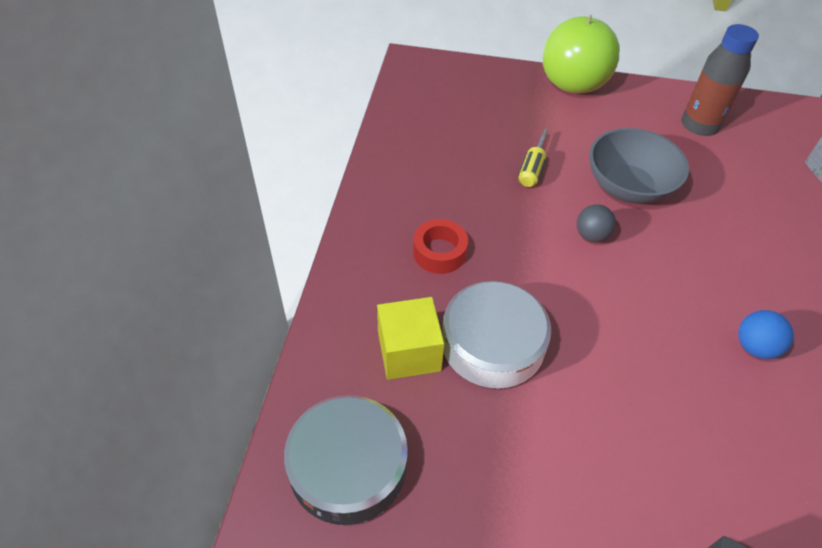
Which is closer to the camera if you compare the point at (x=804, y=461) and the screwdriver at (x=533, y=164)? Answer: the point at (x=804, y=461)
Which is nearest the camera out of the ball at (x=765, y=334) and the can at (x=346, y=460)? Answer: the can
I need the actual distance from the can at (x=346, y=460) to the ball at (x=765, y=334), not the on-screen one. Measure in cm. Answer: 33.8 cm
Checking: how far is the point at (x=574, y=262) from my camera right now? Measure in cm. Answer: 60.9 cm
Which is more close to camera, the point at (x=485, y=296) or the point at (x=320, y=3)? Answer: the point at (x=485, y=296)
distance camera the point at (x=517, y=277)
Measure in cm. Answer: 59.7 cm
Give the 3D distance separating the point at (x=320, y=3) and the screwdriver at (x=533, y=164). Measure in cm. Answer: 172.8 cm
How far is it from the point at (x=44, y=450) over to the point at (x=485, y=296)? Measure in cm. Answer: 43.3 cm
